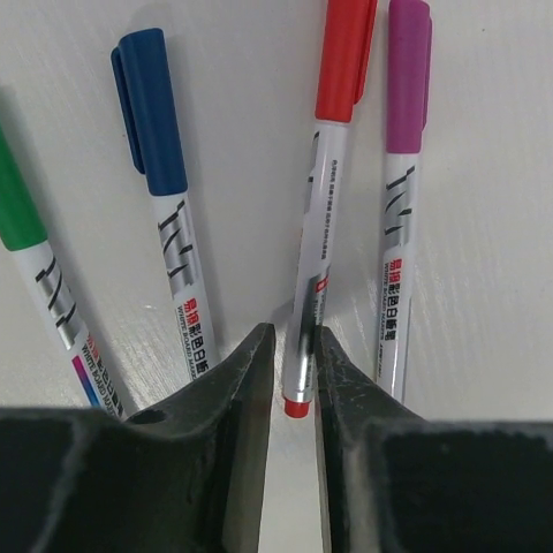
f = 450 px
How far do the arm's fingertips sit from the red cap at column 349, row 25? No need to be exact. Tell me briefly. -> 92 millimetres away.
